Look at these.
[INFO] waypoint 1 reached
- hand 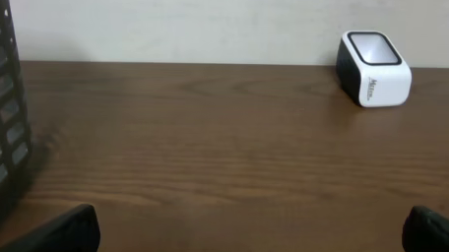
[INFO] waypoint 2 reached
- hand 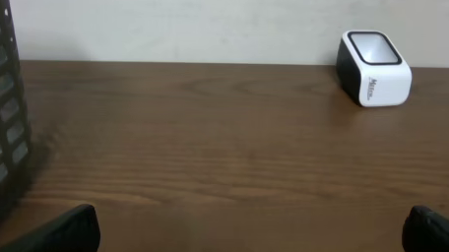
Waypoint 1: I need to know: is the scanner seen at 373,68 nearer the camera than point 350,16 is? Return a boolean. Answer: True
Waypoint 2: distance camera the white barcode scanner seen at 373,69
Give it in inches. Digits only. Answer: 18.1
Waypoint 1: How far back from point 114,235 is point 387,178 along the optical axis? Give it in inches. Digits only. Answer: 2.2
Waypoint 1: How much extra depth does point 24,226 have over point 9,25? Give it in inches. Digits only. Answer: 1.7
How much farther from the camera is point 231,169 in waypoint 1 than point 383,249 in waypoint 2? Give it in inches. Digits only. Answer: 3.6
